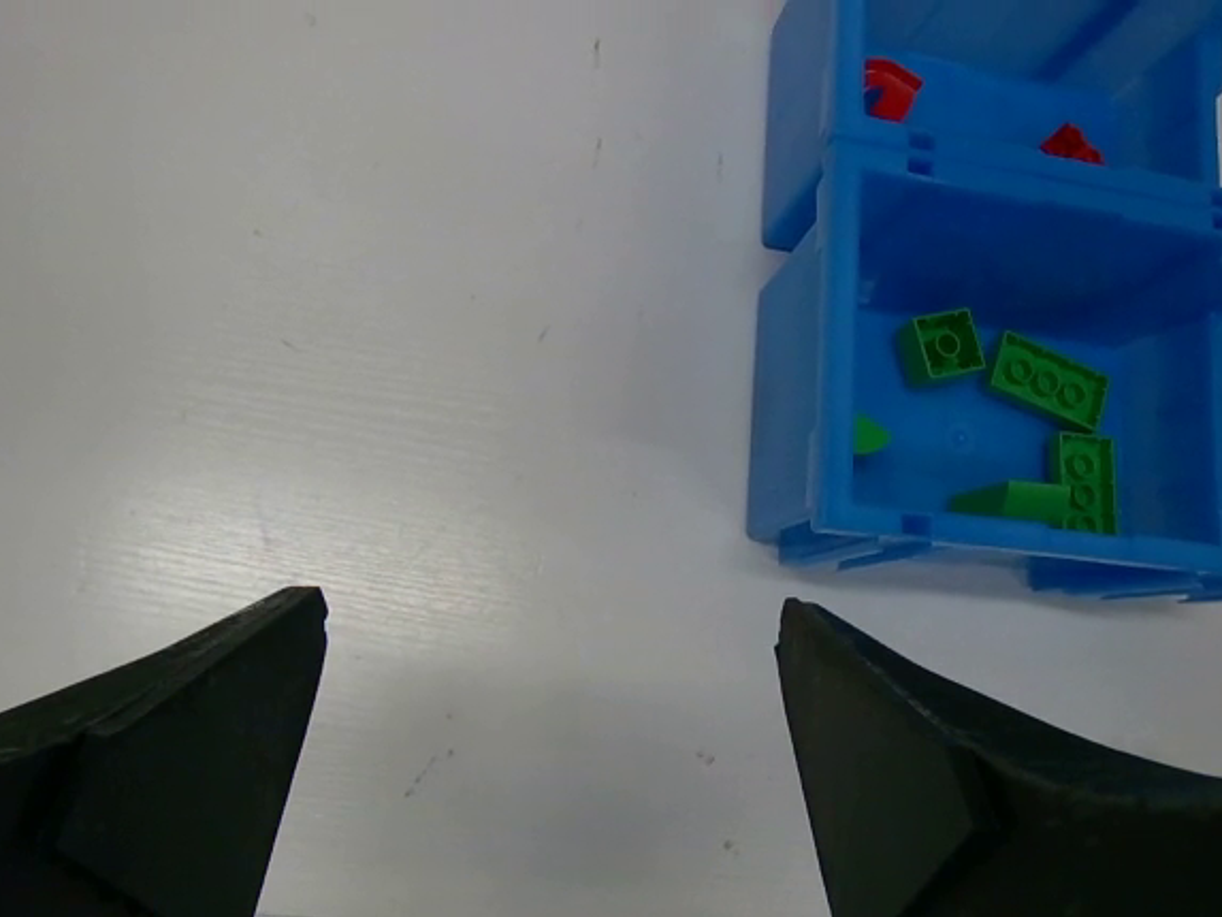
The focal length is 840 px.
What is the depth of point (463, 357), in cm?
39.3
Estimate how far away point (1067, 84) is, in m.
0.467
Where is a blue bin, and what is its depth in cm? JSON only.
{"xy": [1127, 282], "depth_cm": 38.1}
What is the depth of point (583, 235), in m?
0.412
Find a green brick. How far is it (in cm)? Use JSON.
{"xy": [1018, 500], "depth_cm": 37.4}
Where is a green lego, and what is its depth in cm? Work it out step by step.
Position in the image: (1033, 374)
Opposite edges: (997, 358), (1103, 408)
Size in pixels = √((1103 - 997)² + (408 - 358)²) = 117 px
Real size ≈ 6.3 cm
Distance = focal length × real size / size in pixels = 840 × 6.3 / 117 = 45.2 cm
